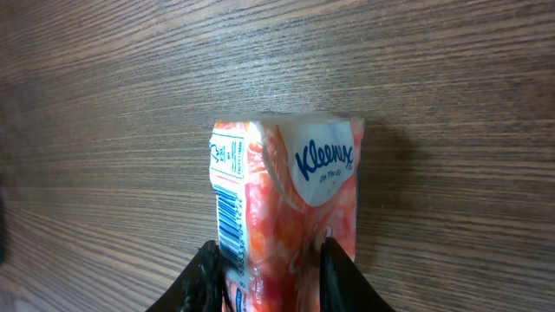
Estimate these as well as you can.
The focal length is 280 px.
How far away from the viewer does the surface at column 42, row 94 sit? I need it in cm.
22.3 cm
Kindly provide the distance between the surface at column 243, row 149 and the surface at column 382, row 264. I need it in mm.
83 mm
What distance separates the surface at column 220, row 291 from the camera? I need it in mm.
81 mm
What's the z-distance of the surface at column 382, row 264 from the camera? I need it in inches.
4.6 in
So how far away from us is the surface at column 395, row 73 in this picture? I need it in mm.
103 mm
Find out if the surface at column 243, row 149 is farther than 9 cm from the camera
No
